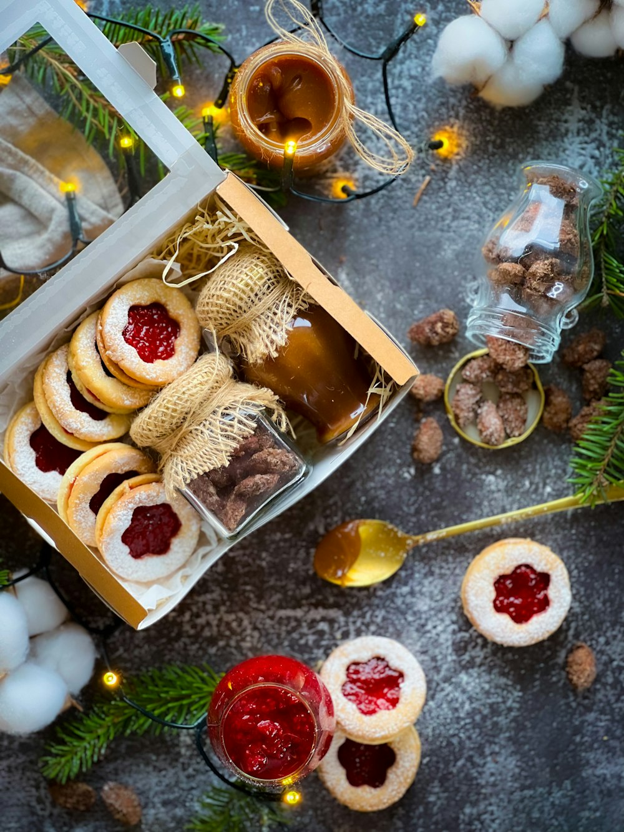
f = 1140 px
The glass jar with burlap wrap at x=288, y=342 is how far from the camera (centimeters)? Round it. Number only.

55

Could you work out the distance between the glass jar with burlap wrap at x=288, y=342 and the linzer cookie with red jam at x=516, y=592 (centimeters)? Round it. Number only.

19

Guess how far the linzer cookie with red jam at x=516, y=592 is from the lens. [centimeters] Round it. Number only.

62

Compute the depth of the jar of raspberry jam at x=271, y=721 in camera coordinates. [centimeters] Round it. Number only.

54

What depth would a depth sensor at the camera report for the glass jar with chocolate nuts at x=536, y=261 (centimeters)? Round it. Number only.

57

